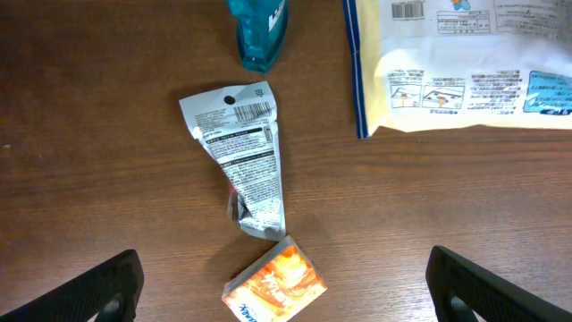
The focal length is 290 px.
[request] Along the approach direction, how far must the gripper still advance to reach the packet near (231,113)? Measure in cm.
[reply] 16.2
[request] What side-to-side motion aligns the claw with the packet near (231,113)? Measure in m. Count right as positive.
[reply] -0.046
